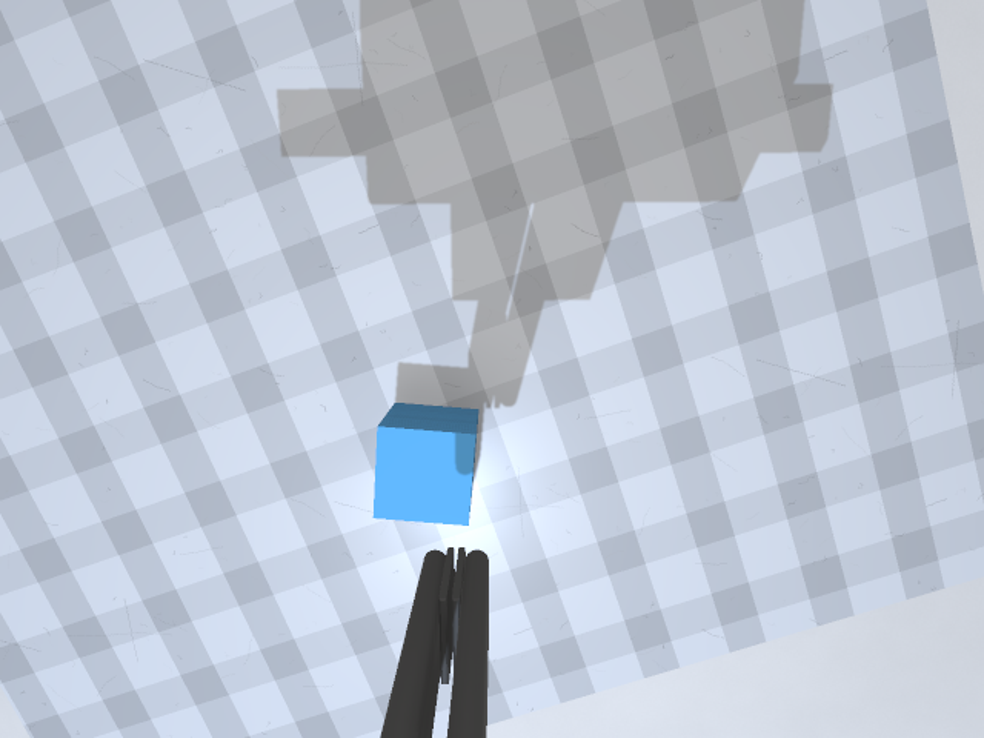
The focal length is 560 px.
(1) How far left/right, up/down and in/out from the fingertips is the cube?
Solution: 1.3 cm to the left, then 1.5 cm up, then 4.4 cm forward.
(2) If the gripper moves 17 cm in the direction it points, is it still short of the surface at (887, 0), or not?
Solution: No.
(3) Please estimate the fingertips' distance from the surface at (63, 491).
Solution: 17.3 cm.
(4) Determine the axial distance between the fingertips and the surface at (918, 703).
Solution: 7.5 cm.
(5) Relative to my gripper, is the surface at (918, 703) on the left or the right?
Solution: Right.
